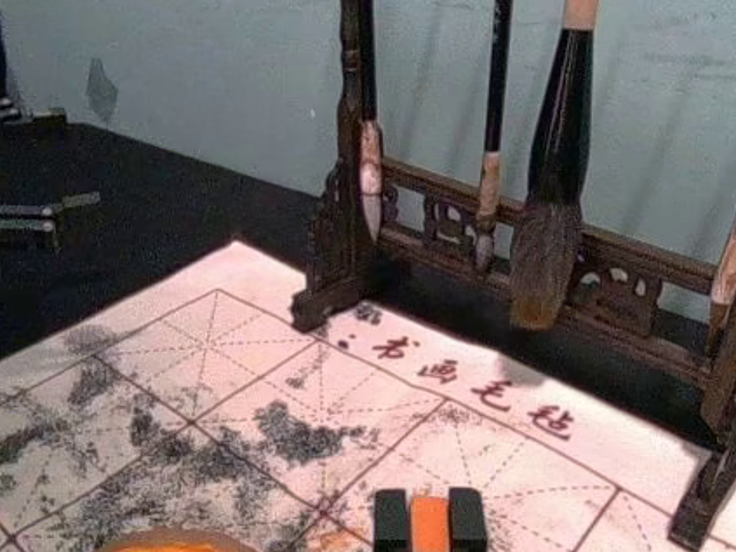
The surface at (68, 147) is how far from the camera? 76.2 cm.
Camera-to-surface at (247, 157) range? 66.2 cm.
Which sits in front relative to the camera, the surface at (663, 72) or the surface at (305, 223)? The surface at (663, 72).
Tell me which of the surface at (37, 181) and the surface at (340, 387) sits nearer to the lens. The surface at (340, 387).
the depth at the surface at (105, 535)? 31.0 cm.
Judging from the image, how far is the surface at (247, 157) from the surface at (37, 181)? 20.7 cm.
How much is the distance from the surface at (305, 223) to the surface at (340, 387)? 21.1 cm.
